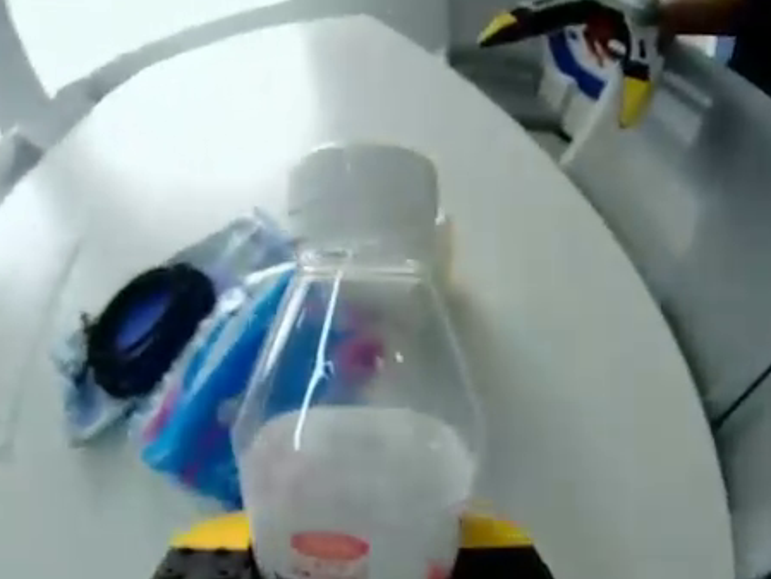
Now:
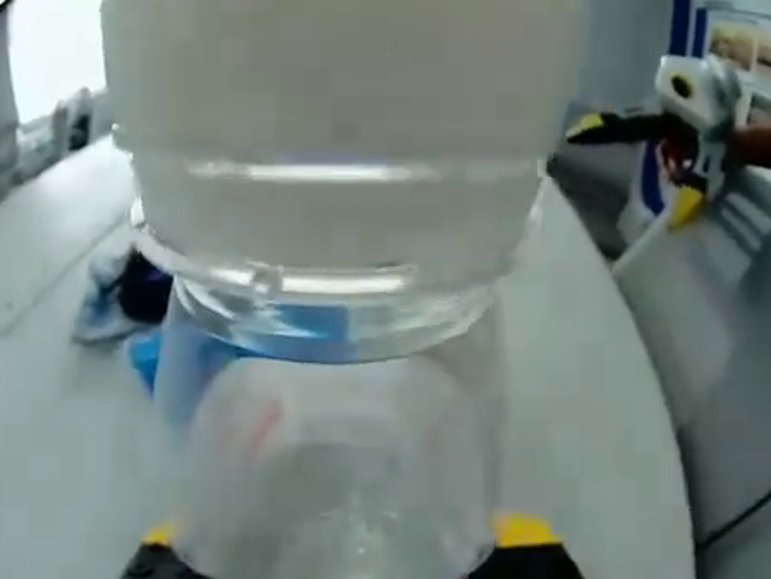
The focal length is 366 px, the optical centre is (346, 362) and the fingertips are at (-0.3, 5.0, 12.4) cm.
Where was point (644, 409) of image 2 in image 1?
[631, 304]
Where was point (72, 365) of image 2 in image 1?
[84, 468]
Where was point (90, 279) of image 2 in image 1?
[58, 372]
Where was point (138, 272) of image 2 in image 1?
[105, 343]
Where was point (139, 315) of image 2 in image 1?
[128, 391]
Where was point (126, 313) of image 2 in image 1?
[112, 395]
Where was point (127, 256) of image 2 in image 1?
[83, 331]
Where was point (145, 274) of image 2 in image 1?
[114, 343]
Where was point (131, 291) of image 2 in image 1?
[107, 368]
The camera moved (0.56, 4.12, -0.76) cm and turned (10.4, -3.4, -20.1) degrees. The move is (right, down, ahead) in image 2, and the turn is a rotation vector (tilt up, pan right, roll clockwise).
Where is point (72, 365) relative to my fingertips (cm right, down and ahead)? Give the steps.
Match in image 1: (84, 468)
Lens distortion: significant, but it mostly cancels in the depth
Without the rotation = (84, 468) rotated by (-10.4, 3.4, 20.1) degrees = (73, 440)
Shift in y = 440 - 365 = 75 px
Pixels from centre = 440 - 362 = 78 px
Depth = (focal length · move down - pixels from centre · move ahead) / shift = (366 · 4.12 - 78 · (-0.76)) / 75 = (1507.92 - (-59.28)) / 75 = 1567.2 / 75 = 20.9 cm
Right of the camera ≈ -19.7 cm
Down from the camera ≈ 0.2 cm
Offset = (right, down, depth) - fingertips = (-19.7, 0.2, 20.9) - (-0.3, 5.0, 12.4) = (-19.4, -4.8, 8.5) cm
Between the fingers? no
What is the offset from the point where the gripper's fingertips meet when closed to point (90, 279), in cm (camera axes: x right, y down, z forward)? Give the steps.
Match in image 1: (58, 372)
Lens distortion: significant, but it mostly cancels in the depth
Without the rotation = (58, 372) rotated by (-10.4, 3.4, 20.1) degrees = (94, 344)
Shift in y = 344 - 279 = 65 px
Pixels from centre = 344 - 362 = -18 px
Depth = (focal length · move down - pixels from centre · move ahead) / shift = (366 · 4.12 - (-18) · (-0.76)) / 65 = (1507.92 - 13.68) / 65 = 1494.24 / 65 = 23.0 cm
Right of the camera ≈ -20.1 cm
Down from the camera ≈ -6.6 cm
Offset = (right, down, depth) - fingertips = (-20.1, -6.6, 23.0) - (-0.3, 5.0, 12.4) = (-19.8, -11.6, 10.6) cm
Between the fingers? no
